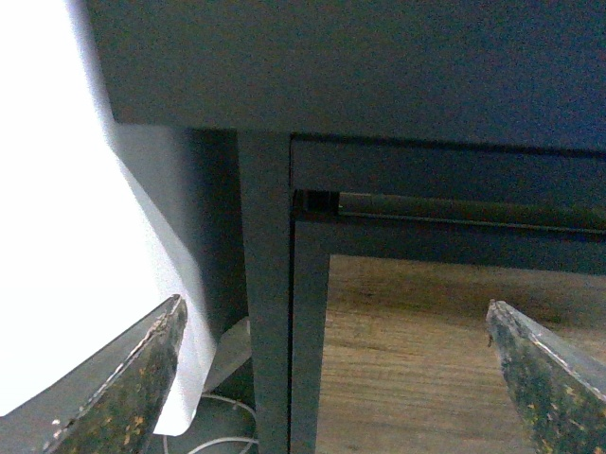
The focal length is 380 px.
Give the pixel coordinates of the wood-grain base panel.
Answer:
(426, 358)

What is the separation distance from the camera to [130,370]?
0.239 ft

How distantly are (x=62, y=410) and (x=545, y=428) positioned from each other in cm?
9.3

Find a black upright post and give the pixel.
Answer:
[265,283]

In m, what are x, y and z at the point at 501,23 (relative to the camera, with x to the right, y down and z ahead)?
(0.077, -0.080, 0.145)

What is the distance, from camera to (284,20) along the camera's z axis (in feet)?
0.49

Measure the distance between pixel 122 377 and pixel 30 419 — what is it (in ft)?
0.05

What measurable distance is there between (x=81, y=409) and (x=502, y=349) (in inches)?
3.65

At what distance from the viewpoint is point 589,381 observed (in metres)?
0.07

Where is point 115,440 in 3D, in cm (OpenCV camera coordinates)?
(-3.5, 4.0, 7.1)

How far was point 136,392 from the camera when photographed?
0.08 m

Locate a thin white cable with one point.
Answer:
(240,404)

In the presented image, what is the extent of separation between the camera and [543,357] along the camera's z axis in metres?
0.08

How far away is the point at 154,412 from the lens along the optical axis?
3.33 inches

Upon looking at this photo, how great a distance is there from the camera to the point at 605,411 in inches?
2.59

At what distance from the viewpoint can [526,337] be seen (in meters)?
0.08
